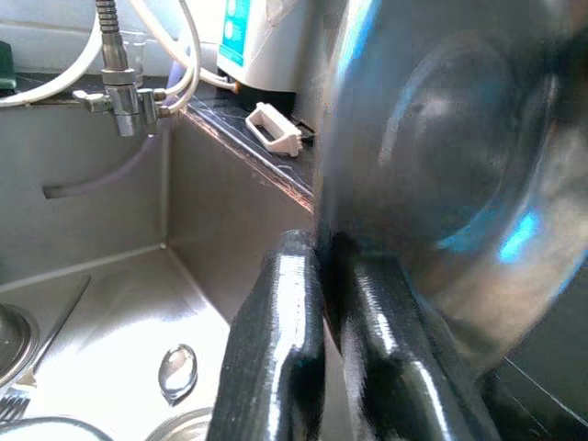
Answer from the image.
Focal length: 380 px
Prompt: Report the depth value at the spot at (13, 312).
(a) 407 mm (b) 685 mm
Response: (a) 407 mm

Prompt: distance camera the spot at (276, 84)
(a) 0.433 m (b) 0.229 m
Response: (a) 0.433 m

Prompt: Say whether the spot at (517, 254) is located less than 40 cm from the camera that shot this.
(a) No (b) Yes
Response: (b) Yes

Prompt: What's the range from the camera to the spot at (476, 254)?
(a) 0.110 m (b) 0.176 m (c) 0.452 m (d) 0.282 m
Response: (b) 0.176 m

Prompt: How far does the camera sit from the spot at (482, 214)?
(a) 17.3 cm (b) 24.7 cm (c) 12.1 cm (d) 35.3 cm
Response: (a) 17.3 cm

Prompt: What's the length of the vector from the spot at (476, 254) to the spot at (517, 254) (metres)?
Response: 0.023 m

